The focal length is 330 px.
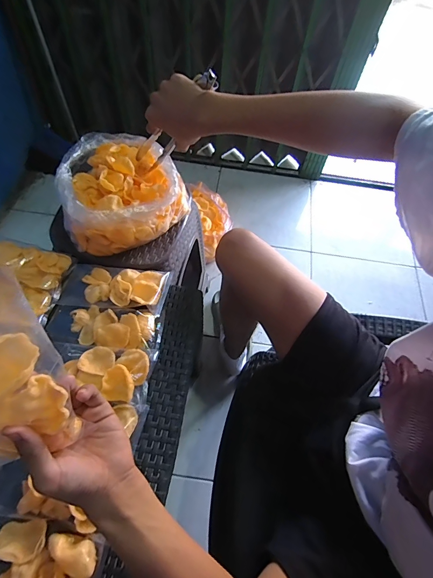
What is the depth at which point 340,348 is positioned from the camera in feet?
1.82

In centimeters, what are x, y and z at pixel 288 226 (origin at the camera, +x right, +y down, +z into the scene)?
(27.9, -24.2, 128.7)

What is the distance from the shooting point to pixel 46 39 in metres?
1.06

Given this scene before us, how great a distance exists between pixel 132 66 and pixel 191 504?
1.31 m

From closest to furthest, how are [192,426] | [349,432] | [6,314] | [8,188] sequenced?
1. [349,432]
2. [6,314]
3. [192,426]
4. [8,188]

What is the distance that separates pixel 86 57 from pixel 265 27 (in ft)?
1.94

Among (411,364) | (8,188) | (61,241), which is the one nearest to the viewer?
(411,364)

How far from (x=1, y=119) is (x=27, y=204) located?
0.29m

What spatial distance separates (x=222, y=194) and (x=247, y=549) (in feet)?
3.65

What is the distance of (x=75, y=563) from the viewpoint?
1.319 feet

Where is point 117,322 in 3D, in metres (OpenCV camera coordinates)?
(-0.166, 0.057, 0.556)

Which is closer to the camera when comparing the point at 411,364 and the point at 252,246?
the point at 411,364

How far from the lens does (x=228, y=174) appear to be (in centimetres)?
137.2

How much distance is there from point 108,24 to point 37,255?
85.4 centimetres

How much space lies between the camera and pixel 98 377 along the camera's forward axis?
0.53 metres

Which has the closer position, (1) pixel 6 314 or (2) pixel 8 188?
(1) pixel 6 314

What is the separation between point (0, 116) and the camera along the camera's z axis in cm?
104.2

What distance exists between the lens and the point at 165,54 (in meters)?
1.06

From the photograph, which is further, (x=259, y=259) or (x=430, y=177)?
(x=259, y=259)

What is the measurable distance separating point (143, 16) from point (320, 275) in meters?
0.99

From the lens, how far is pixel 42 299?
0.58 m

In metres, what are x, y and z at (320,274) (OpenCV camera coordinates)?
(0.382, -0.053, 1.219)

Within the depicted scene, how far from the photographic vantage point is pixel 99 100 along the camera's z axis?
1.22 m
